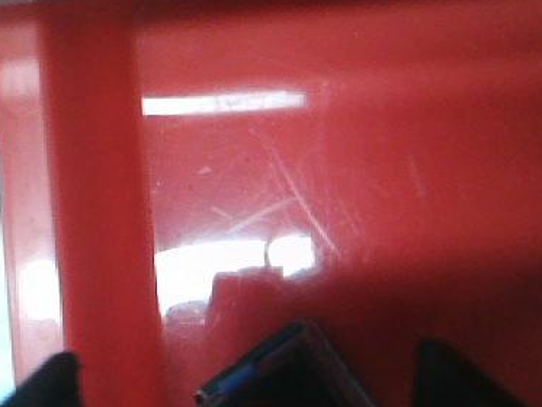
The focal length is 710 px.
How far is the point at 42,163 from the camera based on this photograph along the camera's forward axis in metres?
0.148

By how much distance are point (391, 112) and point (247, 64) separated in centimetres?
3.6

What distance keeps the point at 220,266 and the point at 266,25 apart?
0.059 metres

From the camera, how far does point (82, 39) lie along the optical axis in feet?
0.514

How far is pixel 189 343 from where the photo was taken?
175 millimetres

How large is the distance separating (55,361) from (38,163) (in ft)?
0.178

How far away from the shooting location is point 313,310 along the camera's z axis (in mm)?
172

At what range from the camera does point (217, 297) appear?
174 mm

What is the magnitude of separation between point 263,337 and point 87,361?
0.141 ft

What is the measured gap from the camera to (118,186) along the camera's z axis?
0.545ft

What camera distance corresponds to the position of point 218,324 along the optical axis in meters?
0.174

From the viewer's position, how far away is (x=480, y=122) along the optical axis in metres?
0.167

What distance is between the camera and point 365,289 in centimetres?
17.1

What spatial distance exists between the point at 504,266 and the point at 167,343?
8.2cm

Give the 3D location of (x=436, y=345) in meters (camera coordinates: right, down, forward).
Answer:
(0.026, 0.022, 0.113)

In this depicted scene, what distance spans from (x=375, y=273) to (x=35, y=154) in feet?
0.268

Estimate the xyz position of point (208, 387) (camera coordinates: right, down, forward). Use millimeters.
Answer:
(-15, 43, 166)

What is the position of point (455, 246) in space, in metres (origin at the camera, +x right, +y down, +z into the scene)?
(0.043, 0.010, 0.168)
